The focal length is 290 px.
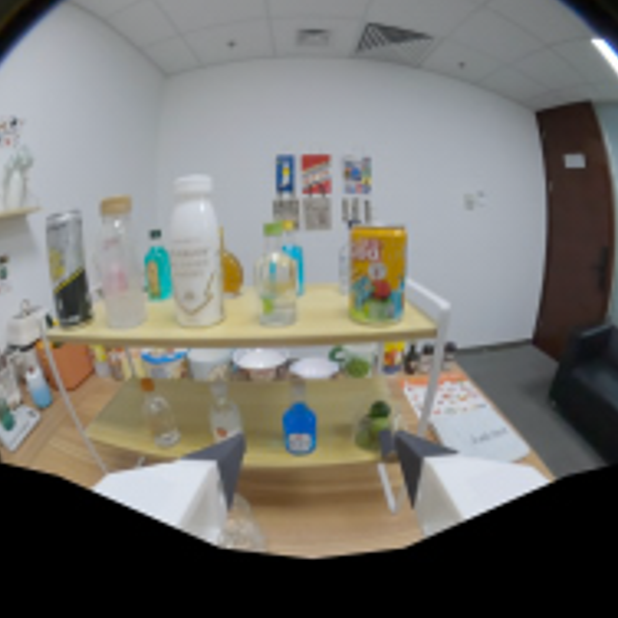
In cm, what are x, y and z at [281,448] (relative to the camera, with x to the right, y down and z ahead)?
(-3.6, 17.7, 33.3)

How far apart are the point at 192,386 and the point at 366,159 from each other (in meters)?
1.96

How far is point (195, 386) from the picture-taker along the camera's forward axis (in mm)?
469

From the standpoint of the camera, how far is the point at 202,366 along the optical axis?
27.39 inches

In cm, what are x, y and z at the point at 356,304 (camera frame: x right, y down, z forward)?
(4.5, -0.5, 27.1)

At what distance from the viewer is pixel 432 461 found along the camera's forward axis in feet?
0.29

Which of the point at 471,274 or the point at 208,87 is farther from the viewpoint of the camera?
the point at 471,274

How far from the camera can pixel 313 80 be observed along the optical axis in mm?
1656

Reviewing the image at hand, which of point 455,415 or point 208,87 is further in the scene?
point 208,87

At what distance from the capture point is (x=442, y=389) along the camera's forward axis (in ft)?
2.28

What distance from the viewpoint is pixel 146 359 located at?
2.203 ft

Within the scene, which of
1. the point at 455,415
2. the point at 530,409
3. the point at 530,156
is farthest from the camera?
the point at 530,156

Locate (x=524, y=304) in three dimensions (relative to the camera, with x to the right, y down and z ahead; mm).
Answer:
(2136, -33, 2264)

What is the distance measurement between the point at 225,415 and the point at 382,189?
2013mm

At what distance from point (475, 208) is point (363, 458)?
2.35 m

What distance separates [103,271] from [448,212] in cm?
230.6

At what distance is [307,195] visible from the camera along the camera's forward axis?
1.93 meters

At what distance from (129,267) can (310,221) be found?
72.12 inches

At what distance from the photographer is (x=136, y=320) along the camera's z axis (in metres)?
0.28

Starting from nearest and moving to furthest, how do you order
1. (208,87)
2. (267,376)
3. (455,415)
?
(455,415)
(267,376)
(208,87)

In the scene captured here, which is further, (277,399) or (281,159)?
(281,159)

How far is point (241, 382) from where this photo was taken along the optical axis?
1.588 ft

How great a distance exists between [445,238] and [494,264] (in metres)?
0.59
